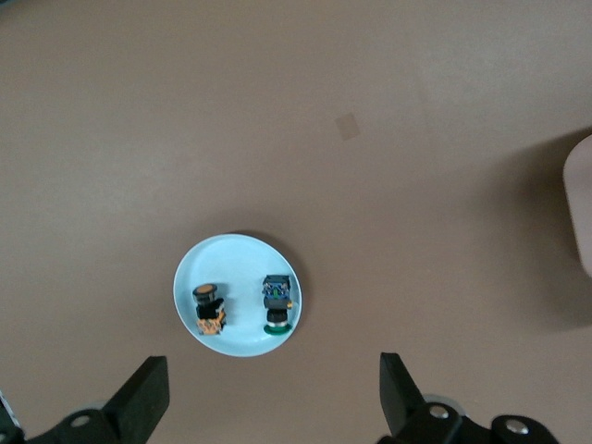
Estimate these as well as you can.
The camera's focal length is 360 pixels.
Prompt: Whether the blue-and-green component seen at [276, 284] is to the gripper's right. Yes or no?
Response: No.

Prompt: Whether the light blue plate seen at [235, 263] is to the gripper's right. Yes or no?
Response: No.

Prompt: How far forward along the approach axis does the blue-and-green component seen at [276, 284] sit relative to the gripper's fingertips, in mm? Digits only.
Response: 318

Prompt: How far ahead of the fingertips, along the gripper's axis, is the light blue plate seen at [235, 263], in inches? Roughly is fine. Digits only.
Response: 14

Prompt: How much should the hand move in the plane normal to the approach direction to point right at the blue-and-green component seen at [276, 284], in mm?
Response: left: 21, then down: 45

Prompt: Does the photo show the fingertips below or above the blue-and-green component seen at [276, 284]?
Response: Below.

